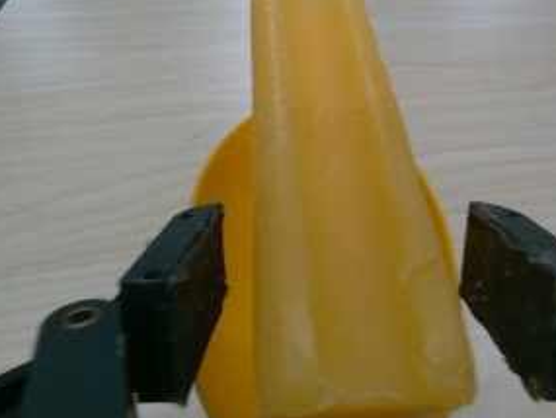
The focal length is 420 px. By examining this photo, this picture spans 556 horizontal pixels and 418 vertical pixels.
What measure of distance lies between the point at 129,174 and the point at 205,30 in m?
0.134

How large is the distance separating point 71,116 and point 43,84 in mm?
40

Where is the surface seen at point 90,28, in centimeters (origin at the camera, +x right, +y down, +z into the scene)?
(-13.0, -12.6, 30.3)

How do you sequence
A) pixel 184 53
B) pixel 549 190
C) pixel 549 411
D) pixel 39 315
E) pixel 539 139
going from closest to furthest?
pixel 549 411 < pixel 39 315 < pixel 549 190 < pixel 539 139 < pixel 184 53

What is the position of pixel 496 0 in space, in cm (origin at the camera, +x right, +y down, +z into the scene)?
(16.6, -15.8, 30.4)

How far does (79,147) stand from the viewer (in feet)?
0.757

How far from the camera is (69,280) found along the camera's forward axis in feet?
0.601

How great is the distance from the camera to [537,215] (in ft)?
0.619

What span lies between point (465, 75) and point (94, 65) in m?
0.234

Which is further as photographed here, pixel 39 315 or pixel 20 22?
pixel 20 22

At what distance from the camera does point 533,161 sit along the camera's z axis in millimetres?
209

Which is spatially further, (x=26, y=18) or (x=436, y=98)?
(x=26, y=18)

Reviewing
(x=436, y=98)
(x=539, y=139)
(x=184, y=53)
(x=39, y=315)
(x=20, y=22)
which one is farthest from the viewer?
(x=20, y=22)

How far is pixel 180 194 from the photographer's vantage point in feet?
0.681

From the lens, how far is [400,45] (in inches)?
10.81

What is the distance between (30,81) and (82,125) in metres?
0.061

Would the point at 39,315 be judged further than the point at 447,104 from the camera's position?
No

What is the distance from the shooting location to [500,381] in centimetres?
14.8

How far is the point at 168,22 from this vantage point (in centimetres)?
30.4

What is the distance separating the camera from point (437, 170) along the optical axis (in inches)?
8.18

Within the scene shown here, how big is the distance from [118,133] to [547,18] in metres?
0.302

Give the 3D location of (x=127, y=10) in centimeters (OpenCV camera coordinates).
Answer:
(-11.0, -14.6, 31.7)

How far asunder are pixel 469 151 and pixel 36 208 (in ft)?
0.709
